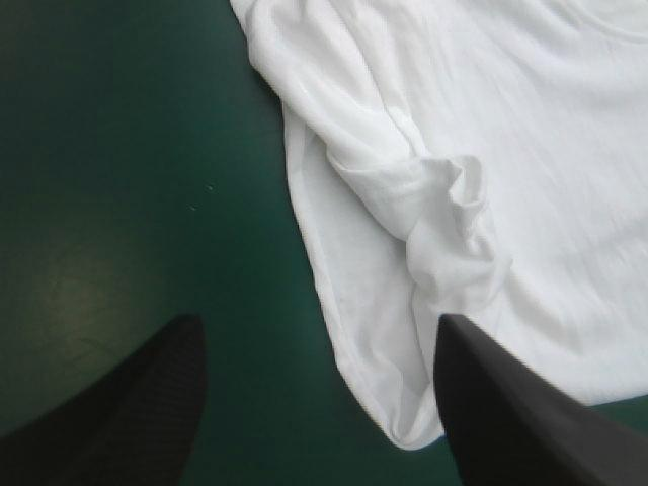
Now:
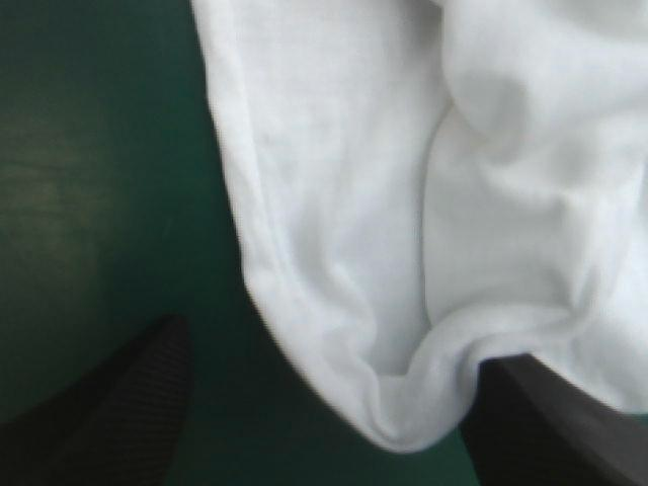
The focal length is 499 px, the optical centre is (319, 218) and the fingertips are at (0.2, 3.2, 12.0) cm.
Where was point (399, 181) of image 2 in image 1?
[401, 313]
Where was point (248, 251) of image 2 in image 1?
[337, 351]
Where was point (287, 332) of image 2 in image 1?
[357, 387]
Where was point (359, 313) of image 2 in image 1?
[393, 375]
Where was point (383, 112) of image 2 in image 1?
[389, 284]
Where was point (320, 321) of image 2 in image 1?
[373, 380]
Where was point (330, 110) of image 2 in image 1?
[367, 284]
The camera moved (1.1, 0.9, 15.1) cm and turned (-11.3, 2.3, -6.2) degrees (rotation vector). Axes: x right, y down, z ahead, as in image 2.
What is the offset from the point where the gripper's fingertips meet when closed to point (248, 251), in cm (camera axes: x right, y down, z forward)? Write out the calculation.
Match in image 1: (337, 351)
Lens distortion: small
With the camera's turn undone = (337, 351) rotated by (11.3, -2.3, 6.2) degrees = (308, 250)
Disparity in x = 308 - 248 = 60 px
Pixels from centre = 308 - 319 = -11 px
Depth = (focal length * move right - pixels from centre * move ahead) / disparity = (499 * 1.1 - (-11) * 15.1) / 60 = (548.9 - (-166.1)) / 60 = 715 / 60 = 11.9 cm
Right of the camera = (x - centre x) * depth / focal length = (248 - 319) * 11.9 / 499 = -1.7 cm
Down from the camera = (y - centre y) * depth / focal length = (251 - 218) * 11.9 / 499 = 0.8 cm
From the fingertips = (right, down, depth) - fingertips = (-1.7, 0.8, 11.9) - (0.2, 3.2, 12.0) = (-1.9, -2.4, -0.1) cm
Would the fingertips close on that exact spot? no
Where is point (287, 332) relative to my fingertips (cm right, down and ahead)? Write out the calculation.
Match in image 1: (357, 387)
Lens distortion: small
With the camera's turn undone = (357, 387) rotated by (11.3, -2.3, 6.2) degrees = (323, 285)
Disparity in y = 285 - 332 = -47 px
Pixels from centre = 285 - 218 = 67 px
Depth = (focal length * move down - pixels from centre * move ahead) / disparity = (499 * 0.9 - 67 * 15.1) / (-47) = (449.1 - 1011.7) / (-47) = -562.6 / (-47) = 12.0 cm
Right of the camera = (x - centre x) * depth / focal length = (287 - 319) * 12.0 / 499 = -0.8 cm
Down from the camera = (y - centre y) * depth / focal length = (332 - 218) * 12.0 / 499 = 2.7 cm
From the fingertips = (right, down, depth) - fingertips = (-0.8, 2.7, 12.0) - (0.2, 3.2, 12.0) = (-1.0, -0.5, 0.0) cm
Would the fingertips close on that exact spot? yes
